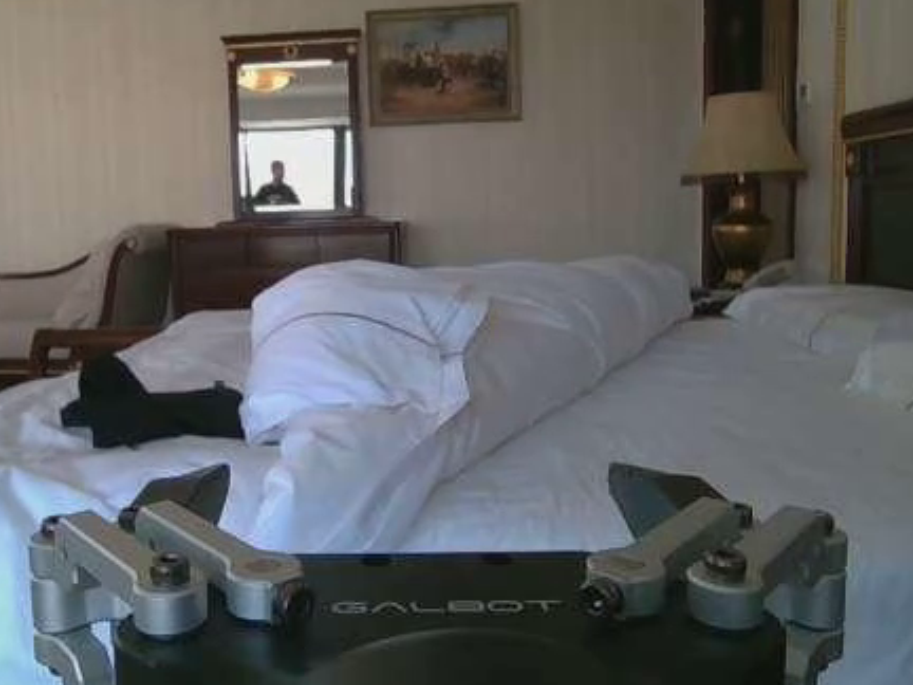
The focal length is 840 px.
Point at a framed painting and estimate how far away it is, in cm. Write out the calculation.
Position in the image: (440, 62)
Opposite edges: (369, 68), (517, 61)
Size in the image = sqrt((517 - 369)^2 + (68 - 61)^2) = 148 px
Physical size: about 78.1 cm
Depth = focal length * physical size / size in the image = 840 * 78.1 / 148 = 443.3 cm
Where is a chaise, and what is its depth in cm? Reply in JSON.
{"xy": [115, 284], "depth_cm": 395.5}
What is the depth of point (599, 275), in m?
1.807
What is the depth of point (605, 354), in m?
1.641
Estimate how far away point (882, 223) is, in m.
2.454
